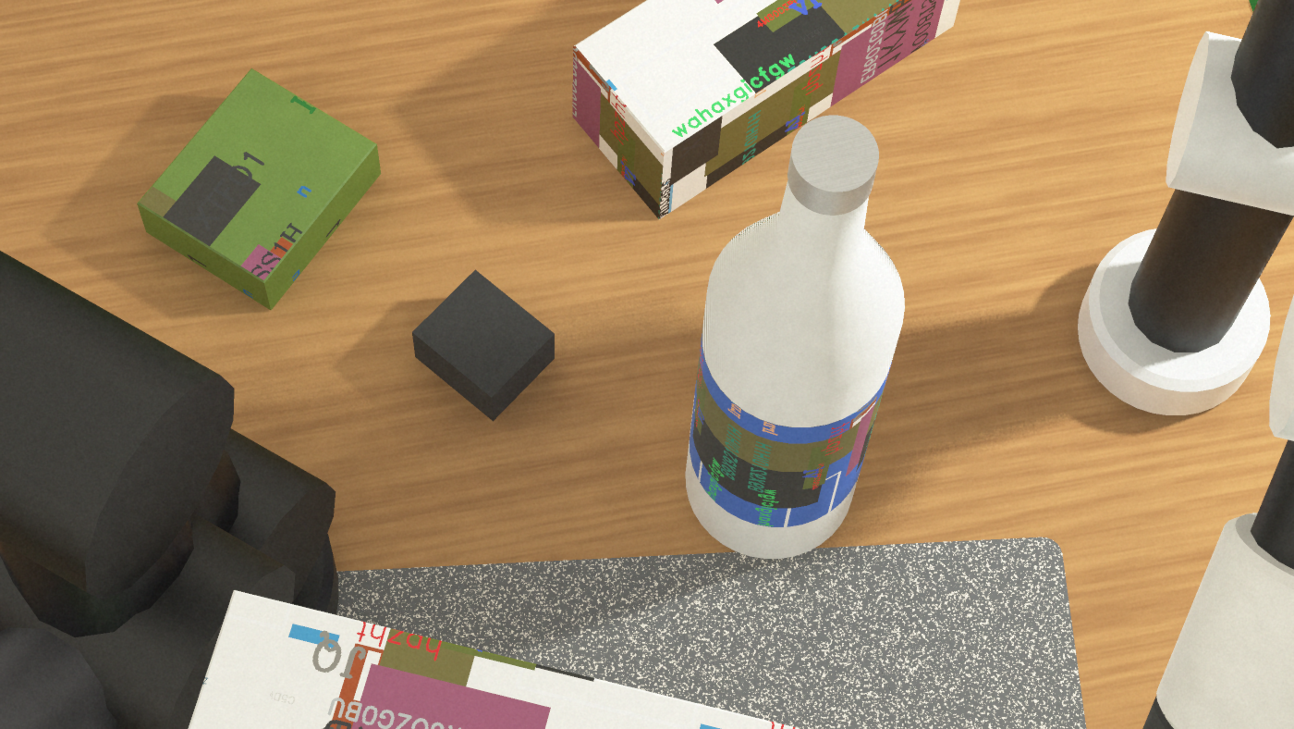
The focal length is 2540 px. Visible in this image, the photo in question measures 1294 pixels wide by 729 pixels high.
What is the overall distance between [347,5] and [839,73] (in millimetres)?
243

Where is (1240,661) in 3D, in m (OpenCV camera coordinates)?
(0.192, 0.096, 0.820)

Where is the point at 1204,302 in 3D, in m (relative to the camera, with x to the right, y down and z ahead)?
(0.239, -0.027, 1.088)

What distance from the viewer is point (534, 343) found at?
3.727 ft

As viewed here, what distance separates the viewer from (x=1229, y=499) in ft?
3.75

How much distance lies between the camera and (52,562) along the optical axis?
0.82 meters

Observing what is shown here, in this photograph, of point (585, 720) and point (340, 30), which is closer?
point (585, 720)

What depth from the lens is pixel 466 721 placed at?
0.78 m

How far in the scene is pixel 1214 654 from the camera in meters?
0.83

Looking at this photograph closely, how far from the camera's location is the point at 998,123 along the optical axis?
4.007 feet

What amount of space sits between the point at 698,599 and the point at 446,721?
1.133 ft

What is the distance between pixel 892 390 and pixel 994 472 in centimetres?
6.0

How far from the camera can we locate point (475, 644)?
110.5 centimetres

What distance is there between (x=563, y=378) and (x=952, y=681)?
22.3 cm

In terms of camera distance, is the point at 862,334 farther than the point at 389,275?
No

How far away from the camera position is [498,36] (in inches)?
48.53

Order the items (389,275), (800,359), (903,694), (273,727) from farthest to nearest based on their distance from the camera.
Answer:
(389,275), (903,694), (800,359), (273,727)

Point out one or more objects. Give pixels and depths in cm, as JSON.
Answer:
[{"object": "box", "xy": [260, 188], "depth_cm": 116.1}, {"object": "bottle", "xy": [795, 354], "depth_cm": 94.4}]
